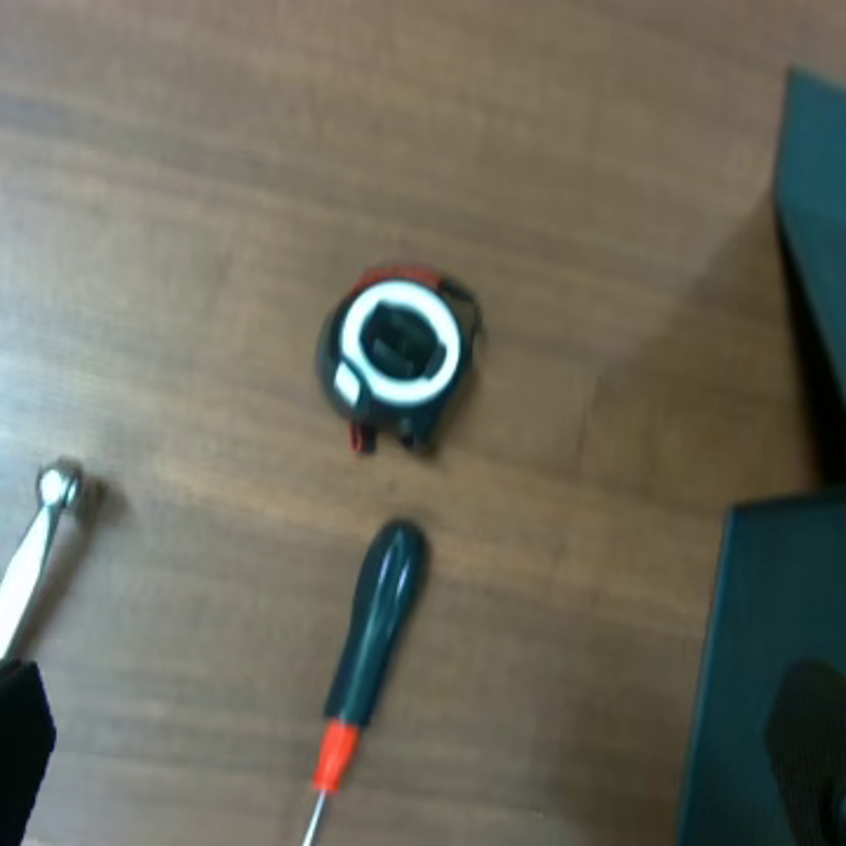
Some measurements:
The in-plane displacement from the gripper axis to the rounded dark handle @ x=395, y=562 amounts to 1 cm left and 10 cm down.
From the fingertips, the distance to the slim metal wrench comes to 19 cm.
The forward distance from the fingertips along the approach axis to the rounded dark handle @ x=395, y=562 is 16 cm.
